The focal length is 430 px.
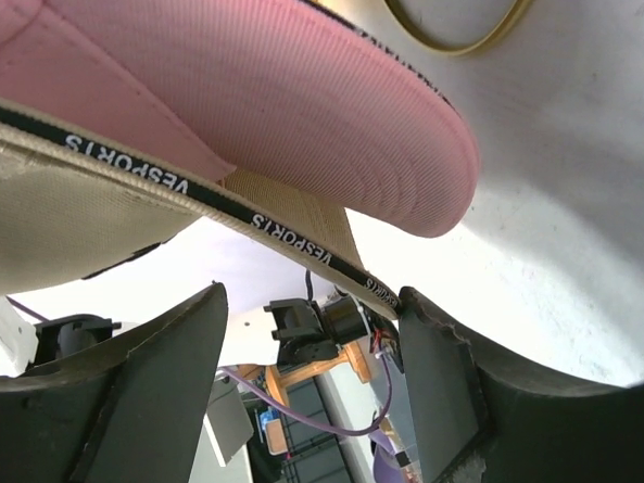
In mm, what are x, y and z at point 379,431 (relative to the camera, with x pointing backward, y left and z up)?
(-1292, -177, -585)

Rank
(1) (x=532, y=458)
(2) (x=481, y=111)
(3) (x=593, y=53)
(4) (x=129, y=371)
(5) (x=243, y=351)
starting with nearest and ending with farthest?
1. (1) (x=532, y=458)
2. (4) (x=129, y=371)
3. (3) (x=593, y=53)
4. (2) (x=481, y=111)
5. (5) (x=243, y=351)

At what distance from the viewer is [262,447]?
2760 millimetres

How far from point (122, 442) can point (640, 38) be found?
142 millimetres

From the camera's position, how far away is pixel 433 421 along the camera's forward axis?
0.327 feet

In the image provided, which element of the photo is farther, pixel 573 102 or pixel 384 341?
pixel 384 341

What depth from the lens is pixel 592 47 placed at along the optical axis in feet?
0.370

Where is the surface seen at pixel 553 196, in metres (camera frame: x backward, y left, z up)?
(-0.150, -0.083, 0.016)

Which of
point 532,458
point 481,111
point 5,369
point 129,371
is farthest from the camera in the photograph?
point 5,369

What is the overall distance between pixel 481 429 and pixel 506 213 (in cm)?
13.4

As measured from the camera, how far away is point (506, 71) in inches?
5.87

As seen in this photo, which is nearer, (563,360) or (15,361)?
(563,360)

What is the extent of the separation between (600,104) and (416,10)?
10.7 cm

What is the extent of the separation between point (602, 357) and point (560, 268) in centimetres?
3.6

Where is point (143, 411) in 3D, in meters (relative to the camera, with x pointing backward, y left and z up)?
(-0.083, 0.035, -0.034)

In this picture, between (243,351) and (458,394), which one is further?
(243,351)

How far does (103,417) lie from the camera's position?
6.9 centimetres

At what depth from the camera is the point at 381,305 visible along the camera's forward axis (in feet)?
0.423

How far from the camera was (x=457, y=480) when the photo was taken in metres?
0.082

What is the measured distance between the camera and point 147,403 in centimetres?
8.5

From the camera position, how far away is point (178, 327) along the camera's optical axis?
103 mm

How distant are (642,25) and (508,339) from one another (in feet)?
0.550

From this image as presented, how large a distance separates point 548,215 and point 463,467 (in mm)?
111
